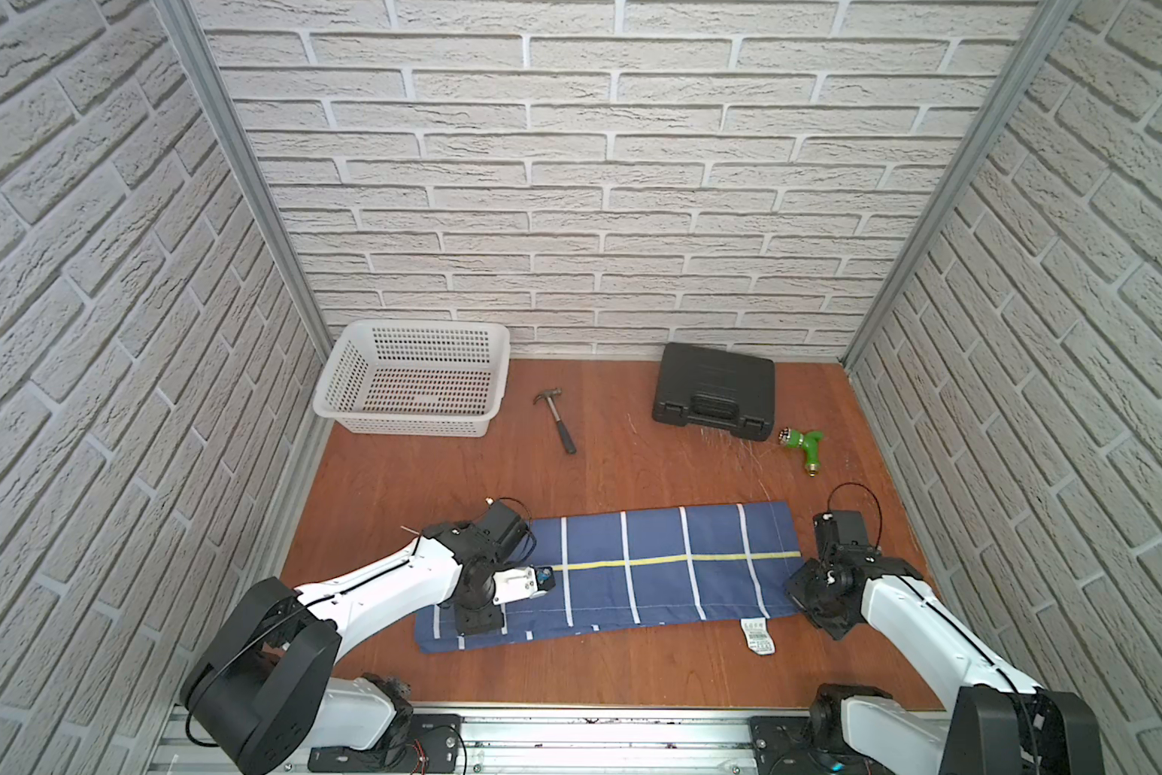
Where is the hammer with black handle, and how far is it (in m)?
(550, 395), 1.150 m
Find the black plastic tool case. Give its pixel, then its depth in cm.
(701, 388), 111.4 cm
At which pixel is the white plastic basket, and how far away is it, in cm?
(395, 376), 119.0 cm
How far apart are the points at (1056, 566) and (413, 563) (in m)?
0.851
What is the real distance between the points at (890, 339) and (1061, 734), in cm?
87.6
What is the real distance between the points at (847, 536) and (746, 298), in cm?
59.5
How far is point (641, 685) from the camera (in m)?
0.812
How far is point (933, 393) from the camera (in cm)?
99.3
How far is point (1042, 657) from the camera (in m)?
0.770
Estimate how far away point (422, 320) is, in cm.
118.7
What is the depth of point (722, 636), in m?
0.854
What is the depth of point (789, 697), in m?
0.805
